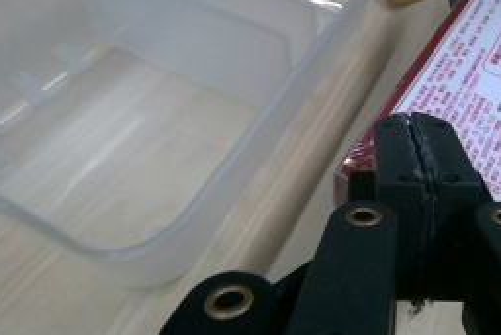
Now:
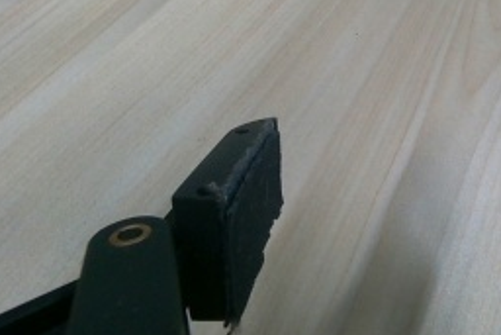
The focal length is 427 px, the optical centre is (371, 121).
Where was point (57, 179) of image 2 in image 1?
out of view
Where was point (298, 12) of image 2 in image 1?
hidden
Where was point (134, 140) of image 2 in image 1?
out of view
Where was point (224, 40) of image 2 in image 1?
hidden
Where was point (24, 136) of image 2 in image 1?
out of view
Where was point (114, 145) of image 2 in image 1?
out of view
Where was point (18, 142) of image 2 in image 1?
out of view
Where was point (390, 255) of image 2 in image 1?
out of view
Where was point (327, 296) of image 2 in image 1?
out of view
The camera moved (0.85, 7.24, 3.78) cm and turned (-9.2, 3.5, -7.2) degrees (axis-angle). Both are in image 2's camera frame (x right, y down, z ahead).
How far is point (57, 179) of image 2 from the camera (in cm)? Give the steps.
In image 1: out of view, so can't triangulate
Depth ≈ 11.6 cm
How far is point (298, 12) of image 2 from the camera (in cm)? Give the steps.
In image 1: hidden, so can't triangulate
Depth ≈ 16.4 cm
